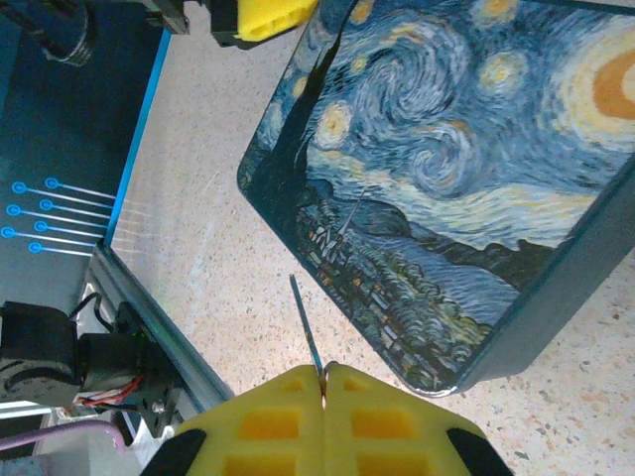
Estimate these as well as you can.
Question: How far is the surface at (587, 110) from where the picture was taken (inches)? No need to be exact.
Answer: 4 inches.

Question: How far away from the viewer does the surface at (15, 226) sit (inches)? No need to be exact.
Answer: 24 inches.

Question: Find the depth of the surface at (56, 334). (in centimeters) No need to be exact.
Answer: 37 centimeters.

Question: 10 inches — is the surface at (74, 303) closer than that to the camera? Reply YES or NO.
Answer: NO.

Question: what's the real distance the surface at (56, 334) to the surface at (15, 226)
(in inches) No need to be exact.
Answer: 14 inches.

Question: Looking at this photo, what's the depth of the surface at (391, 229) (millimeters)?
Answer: 149 millimeters.

